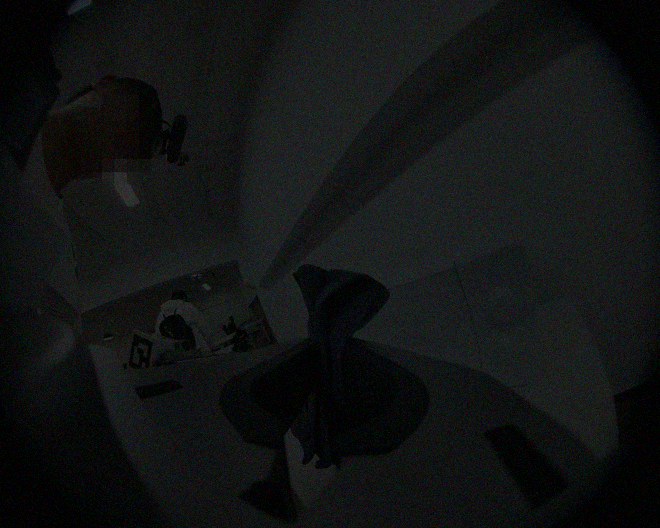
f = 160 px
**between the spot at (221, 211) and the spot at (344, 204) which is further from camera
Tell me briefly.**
The spot at (221, 211) is more distant.

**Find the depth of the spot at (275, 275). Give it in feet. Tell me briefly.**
7.1 feet or so.

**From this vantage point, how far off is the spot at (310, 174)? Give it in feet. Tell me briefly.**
I'd estimate 2.4 feet.

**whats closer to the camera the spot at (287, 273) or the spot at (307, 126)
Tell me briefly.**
the spot at (307, 126)

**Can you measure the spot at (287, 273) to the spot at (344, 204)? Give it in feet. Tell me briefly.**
Just about 4.0 feet.

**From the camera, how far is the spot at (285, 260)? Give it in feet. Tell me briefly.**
It's 5.6 feet away.

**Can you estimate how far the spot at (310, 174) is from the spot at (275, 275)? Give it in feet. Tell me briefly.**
My estimate is 5.6 feet.

